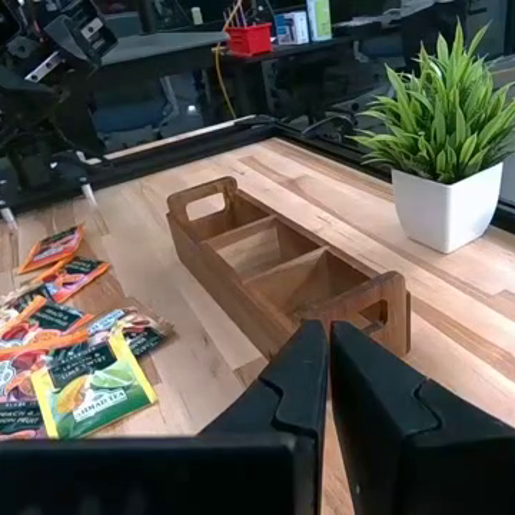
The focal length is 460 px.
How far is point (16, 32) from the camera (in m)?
0.46
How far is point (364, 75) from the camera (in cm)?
310.4
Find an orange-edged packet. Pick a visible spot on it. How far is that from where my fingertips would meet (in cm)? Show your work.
Where the fingertips would meet: pixel (333, 336), depth ≈ 10.9 cm
Orange-edged packet: pixel (59, 245), depth ≈ 51.3 cm
Forward = object depth − fingertip depth = 51.3 − 10.9 = 40.4 cm
Right of the fingertips ≈ -26.7 cm
Down from the fingertips ≈ -3.2 cm
Distance = √(forward² + right² + down²) = √(40.4² + (-26.7)² + (-3.2)²) = 48.5 cm
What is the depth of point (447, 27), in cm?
240.7
